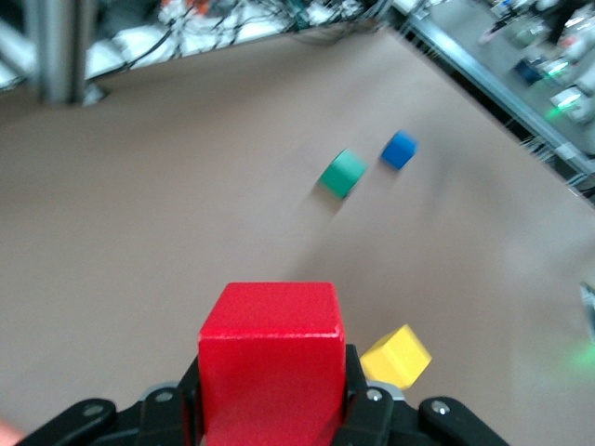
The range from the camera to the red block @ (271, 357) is 4.6 inches.
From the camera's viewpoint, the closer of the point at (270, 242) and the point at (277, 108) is the point at (270, 242).
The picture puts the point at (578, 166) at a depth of 69.9 inches.
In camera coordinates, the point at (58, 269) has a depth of 12.7 inches.
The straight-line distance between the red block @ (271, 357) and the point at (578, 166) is 86.3 inches.
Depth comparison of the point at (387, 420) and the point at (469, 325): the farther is the point at (469, 325).
